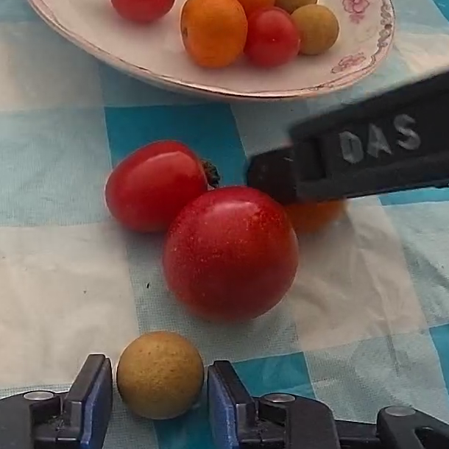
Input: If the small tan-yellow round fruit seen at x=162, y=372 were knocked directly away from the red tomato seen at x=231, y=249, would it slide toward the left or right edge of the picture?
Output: left
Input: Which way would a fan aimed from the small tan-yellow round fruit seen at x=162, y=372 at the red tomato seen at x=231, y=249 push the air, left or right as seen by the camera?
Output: right
